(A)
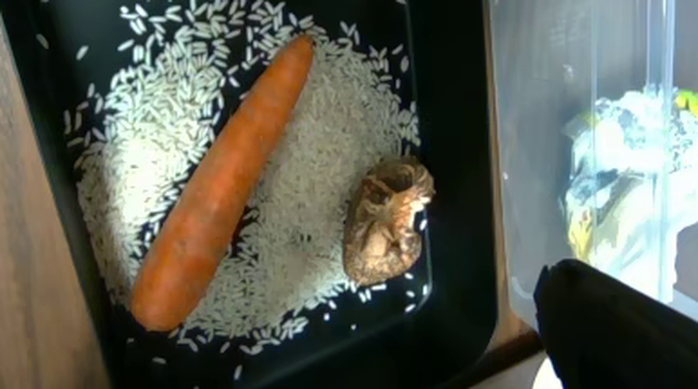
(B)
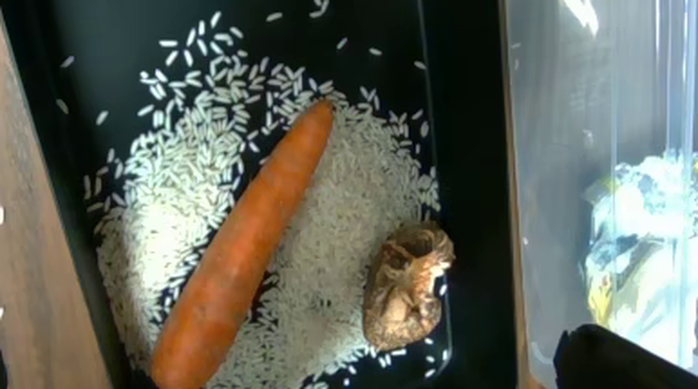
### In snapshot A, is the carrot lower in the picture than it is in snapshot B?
no

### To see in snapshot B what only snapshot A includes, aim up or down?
down

